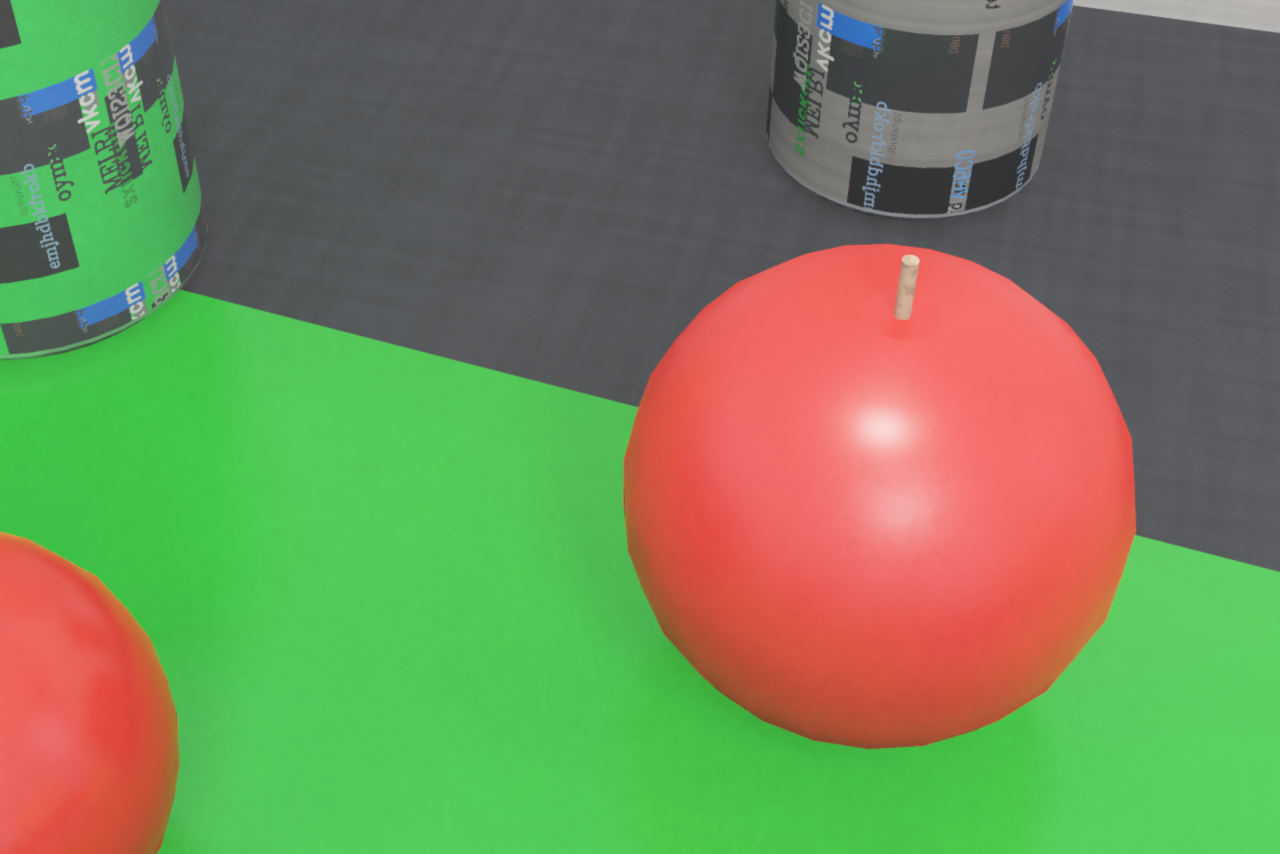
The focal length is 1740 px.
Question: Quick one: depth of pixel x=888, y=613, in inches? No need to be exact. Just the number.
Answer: 10

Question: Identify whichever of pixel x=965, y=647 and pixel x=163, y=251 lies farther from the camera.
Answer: pixel x=163, y=251

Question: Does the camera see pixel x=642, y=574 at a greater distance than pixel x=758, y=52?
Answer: no

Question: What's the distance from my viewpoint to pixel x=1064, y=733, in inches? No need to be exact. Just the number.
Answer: 12

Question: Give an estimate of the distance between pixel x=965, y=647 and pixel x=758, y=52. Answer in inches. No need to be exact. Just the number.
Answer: 10

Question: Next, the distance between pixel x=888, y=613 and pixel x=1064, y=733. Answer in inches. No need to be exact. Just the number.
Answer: 3

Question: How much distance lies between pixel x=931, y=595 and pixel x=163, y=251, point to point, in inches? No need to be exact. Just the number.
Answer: 8

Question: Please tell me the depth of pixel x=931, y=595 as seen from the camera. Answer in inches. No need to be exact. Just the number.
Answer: 10

